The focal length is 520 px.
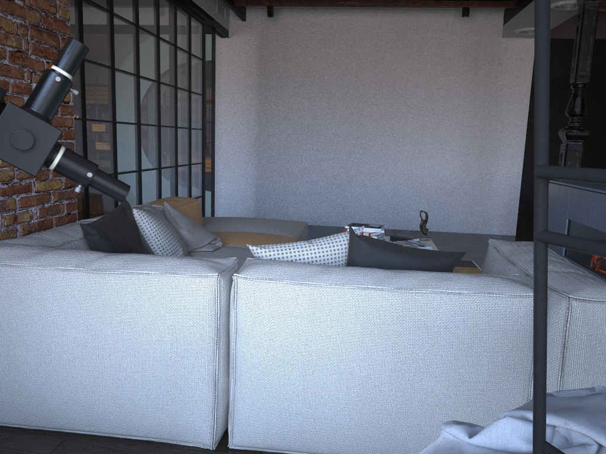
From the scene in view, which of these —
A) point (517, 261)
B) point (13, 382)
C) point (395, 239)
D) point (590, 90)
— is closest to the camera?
point (13, 382)

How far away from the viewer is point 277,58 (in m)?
6.68

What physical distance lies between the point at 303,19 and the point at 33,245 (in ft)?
17.7

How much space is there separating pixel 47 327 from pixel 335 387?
3.35 ft

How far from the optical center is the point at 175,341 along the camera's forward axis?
5.91 feet

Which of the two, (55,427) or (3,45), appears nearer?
(55,427)

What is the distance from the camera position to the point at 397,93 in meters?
6.59

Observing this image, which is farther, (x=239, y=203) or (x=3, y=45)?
(x=239, y=203)

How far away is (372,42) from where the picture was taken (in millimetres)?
6527

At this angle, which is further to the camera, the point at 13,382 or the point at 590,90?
the point at 590,90

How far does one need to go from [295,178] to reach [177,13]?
2637 millimetres

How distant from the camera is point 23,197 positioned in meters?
2.50

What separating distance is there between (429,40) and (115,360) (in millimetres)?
5836

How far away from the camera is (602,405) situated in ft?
2.24

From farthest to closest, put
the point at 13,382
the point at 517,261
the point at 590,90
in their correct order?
the point at 590,90, the point at 517,261, the point at 13,382

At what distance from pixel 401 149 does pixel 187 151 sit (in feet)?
9.07

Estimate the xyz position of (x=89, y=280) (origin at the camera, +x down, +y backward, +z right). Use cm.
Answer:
(17, -183, -75)

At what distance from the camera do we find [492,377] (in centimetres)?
170

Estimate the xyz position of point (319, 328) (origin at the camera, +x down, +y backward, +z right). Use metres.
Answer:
(0.33, -1.74, 0.06)

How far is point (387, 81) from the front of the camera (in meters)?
6.58

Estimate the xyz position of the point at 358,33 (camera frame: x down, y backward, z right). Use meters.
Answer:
(-2.45, -6.53, 0.69)

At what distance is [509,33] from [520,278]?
17.0 ft

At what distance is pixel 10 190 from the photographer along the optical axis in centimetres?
240
